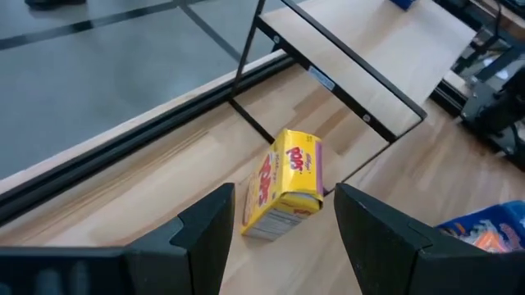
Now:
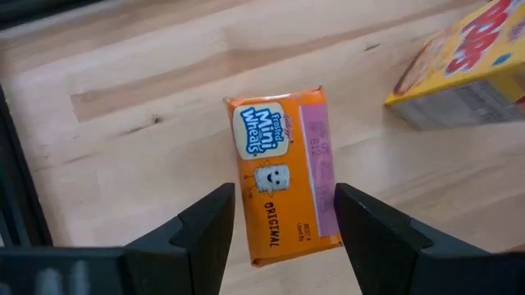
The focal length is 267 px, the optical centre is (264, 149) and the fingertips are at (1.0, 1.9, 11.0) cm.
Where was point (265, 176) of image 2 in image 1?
out of view
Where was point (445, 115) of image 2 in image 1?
[275, 228]
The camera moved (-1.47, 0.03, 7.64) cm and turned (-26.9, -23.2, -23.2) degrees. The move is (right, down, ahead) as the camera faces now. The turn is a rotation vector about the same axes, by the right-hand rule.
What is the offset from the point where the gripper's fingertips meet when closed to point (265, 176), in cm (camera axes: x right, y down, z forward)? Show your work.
Same point in image 1: out of view, so can't triangulate
Depth: about 10.6 cm
Right of the camera = (x - centre x) * depth / focal length = (265 - 264) * 10.6 / 267 = 0.0 cm
Down from the camera = (y - centre y) * depth / focal length = (176 - 149) * 10.6 / 267 = 1.1 cm
Offset = (right, down, depth) - fingertips = (0.0, 1.1, 10.6) - (1.0, 1.9, 11.0) = (-1.0, -0.8, -0.4) cm
If I closed now, would that point be between the fingertips? yes
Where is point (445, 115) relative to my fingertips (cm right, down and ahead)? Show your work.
Same point in image 1: (275, 228)
Lens distortion: small
Corrected for the turn = (275, 228) rotated by (26.9, 23.2, 23.2) degrees = (379, 124)
Disparity in x = 379 - 445 = -66 px
Pixels from centre = 379 - 264 = 115 px
Depth = (focal length * move right - pixels from centre * move ahead) / disparity = (267 * (-1.47) - 115 * 7.64) / (-66) = (-392.49 - 878.6) / (-66) = -1271.09 / (-66) = 19.3 cm
Right of the camera: about 13.3 cm
Down from the camera: about -2.5 cm
Offset = (right, down, depth) - fingertips = (13.3, -2.5, 19.3) - (1.0, 1.9, 11.0) = (12.3, -4.4, 8.3) cm
If I closed now, would that point be between the fingertips? no
